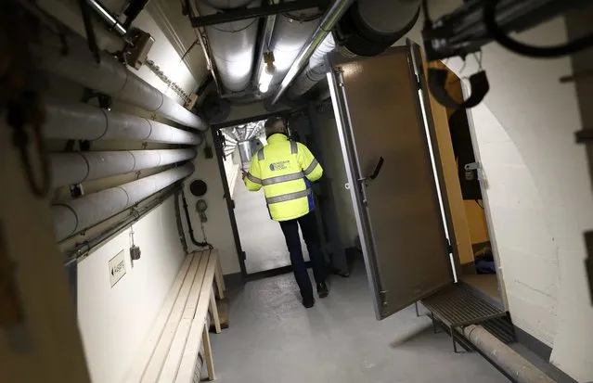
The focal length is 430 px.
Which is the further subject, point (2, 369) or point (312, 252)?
point (312, 252)

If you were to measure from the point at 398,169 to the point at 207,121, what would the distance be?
270cm

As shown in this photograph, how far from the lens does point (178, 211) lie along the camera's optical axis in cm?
482

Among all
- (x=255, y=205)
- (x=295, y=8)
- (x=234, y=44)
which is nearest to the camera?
(x=295, y=8)

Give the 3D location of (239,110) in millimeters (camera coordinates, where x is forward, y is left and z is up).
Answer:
(5207, 690, 984)

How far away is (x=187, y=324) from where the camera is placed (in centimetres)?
290

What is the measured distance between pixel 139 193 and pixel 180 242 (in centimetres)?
224

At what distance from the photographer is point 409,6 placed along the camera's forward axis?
1879 mm

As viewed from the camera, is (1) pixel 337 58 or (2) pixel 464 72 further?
(1) pixel 337 58

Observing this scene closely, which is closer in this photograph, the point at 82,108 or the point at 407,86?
the point at 82,108

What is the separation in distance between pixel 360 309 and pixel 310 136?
2124 mm

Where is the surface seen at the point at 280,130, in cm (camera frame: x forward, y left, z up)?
(435, 16, 62)

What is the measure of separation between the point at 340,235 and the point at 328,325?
61.5 inches

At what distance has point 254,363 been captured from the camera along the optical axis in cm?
325

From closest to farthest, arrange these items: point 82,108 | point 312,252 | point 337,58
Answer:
point 82,108 → point 337,58 → point 312,252

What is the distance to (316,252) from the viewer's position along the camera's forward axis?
437 centimetres

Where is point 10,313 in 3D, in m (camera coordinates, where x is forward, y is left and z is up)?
(0.77, 0.51, -0.22)

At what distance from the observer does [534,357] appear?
2.62m

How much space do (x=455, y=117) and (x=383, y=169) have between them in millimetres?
1113

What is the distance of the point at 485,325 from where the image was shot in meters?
3.11

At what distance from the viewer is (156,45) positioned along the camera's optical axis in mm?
2385

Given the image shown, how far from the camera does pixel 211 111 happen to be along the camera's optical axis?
201 inches

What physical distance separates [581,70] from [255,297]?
392 cm
